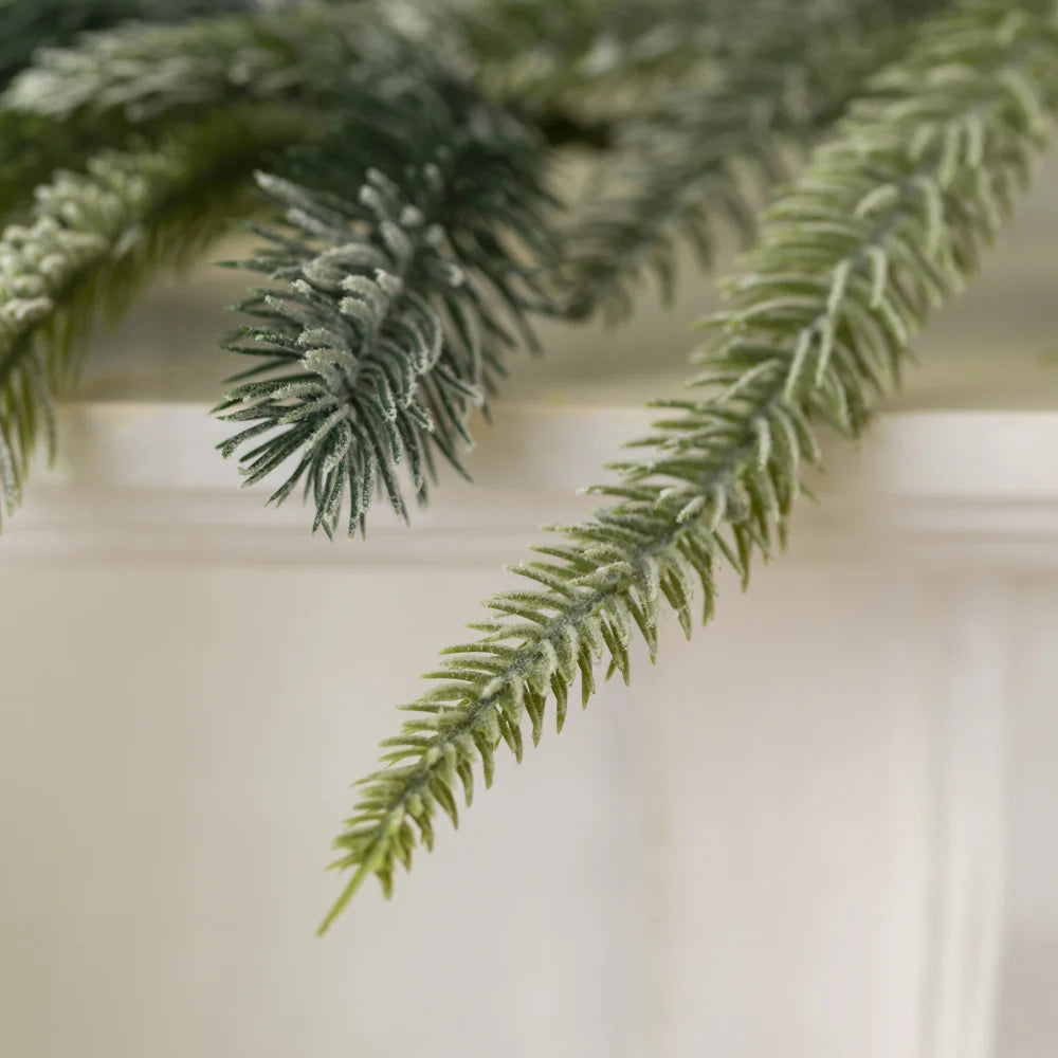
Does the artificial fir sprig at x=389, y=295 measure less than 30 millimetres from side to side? No.
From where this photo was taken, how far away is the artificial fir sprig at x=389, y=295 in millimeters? About 339 millimetres.
